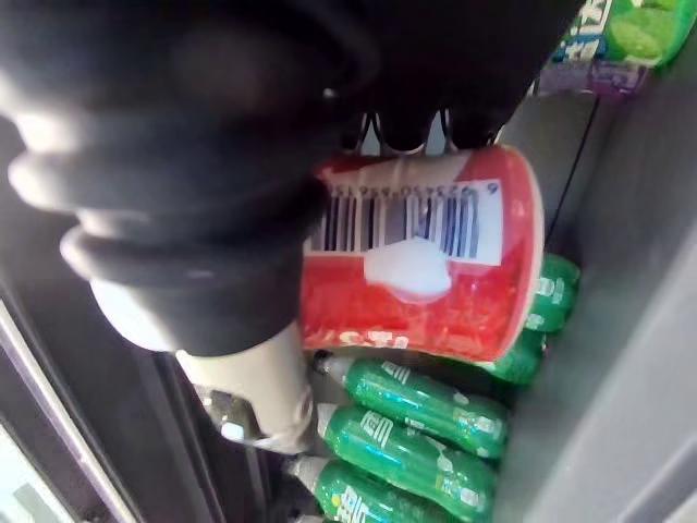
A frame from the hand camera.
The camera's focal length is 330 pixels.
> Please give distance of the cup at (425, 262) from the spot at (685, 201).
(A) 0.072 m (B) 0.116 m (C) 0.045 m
(B) 0.116 m
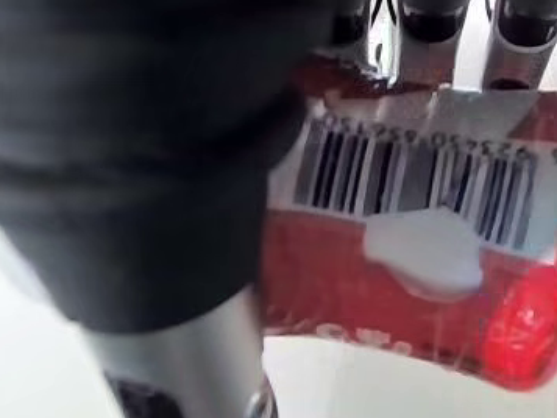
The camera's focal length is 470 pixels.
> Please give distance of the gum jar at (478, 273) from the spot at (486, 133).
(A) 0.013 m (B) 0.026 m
(B) 0.026 m
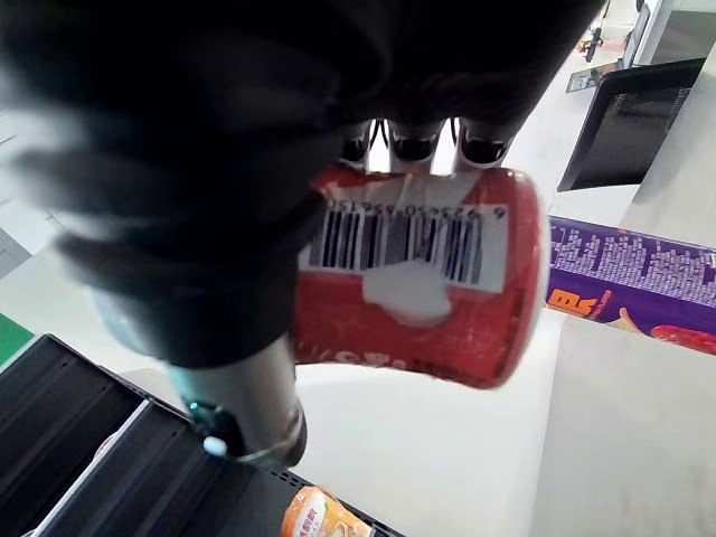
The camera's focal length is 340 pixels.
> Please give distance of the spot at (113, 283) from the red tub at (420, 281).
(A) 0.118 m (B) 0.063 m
(B) 0.063 m
